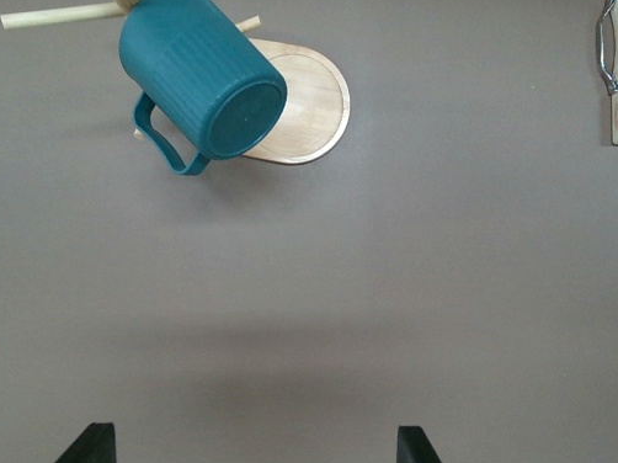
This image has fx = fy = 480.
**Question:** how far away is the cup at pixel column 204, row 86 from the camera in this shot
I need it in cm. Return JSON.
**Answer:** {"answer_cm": 30.3}

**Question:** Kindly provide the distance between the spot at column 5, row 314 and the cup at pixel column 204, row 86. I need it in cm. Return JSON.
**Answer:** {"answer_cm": 44.4}

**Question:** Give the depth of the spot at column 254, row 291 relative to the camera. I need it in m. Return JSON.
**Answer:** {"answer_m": 0.580}

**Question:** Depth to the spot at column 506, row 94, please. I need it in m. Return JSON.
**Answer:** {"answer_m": 0.592}

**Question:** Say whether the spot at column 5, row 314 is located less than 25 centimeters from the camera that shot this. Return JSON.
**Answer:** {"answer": false}

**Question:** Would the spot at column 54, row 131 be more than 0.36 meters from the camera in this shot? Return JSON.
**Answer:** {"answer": true}

